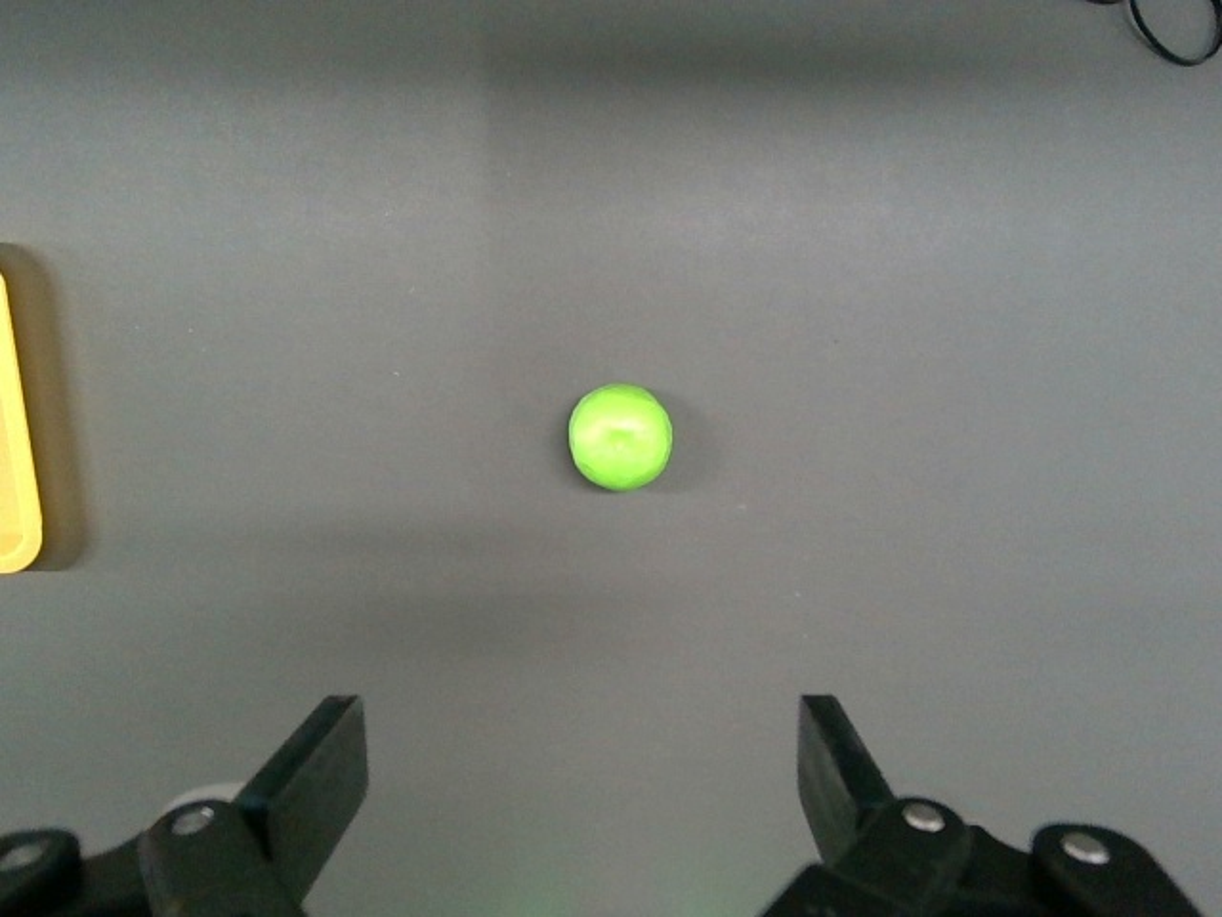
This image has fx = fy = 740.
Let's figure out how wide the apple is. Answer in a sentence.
My estimate is 75 millimeters.
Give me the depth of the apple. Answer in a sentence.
The apple sits about 517 millimeters away.
